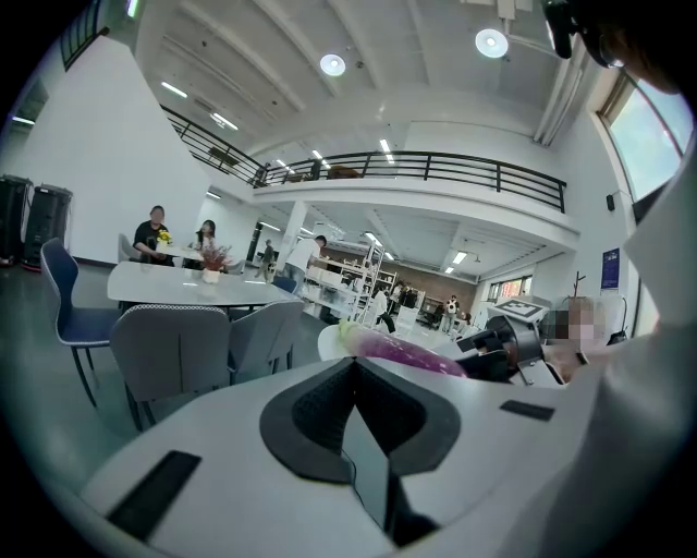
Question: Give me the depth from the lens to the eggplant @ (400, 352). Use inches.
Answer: The camera is 6in from the eggplant @ (400, 352).

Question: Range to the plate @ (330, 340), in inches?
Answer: The plate @ (330, 340) sits about 8in away.

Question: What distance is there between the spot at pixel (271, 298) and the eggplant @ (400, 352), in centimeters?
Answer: Best guess: 108cm.

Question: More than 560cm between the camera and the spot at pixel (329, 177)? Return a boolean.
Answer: false

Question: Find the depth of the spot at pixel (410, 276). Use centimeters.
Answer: That's 669cm.

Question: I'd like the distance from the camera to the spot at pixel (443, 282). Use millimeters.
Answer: Somewhere near 6219mm.

